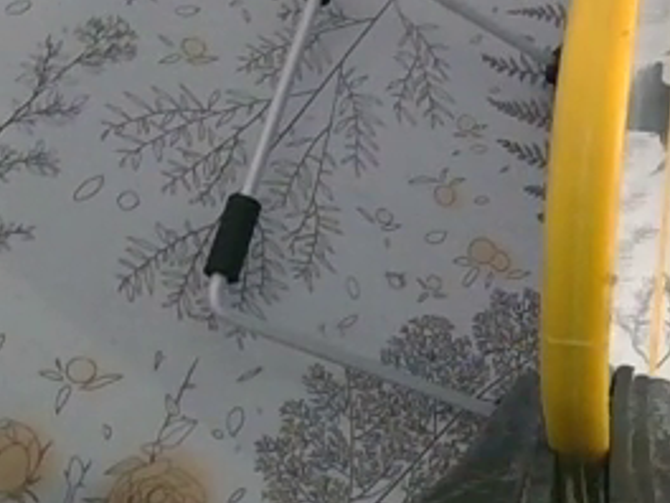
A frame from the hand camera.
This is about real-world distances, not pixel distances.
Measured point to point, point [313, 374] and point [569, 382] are 10in apart.
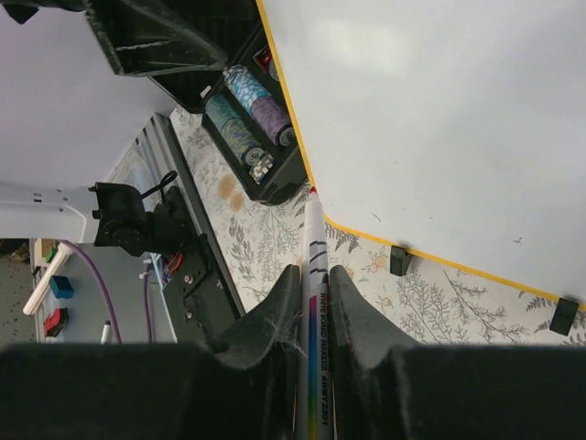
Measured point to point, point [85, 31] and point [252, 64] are 13in apart.
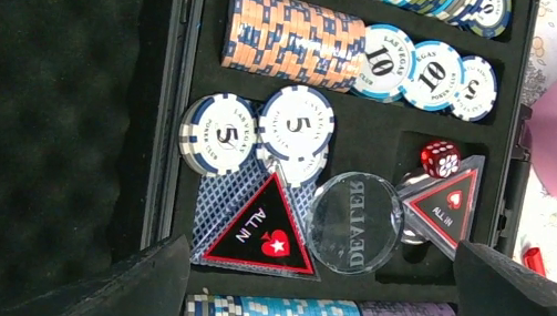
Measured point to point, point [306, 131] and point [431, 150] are 3in apart.
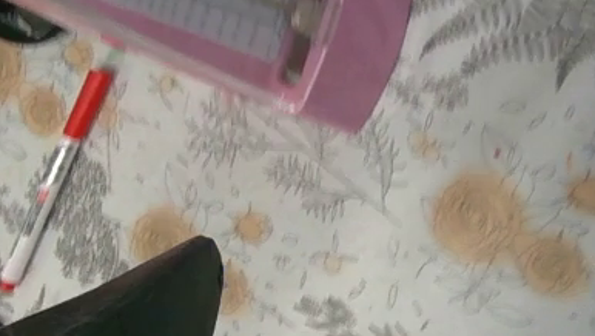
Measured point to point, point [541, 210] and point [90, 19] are 8in apart.
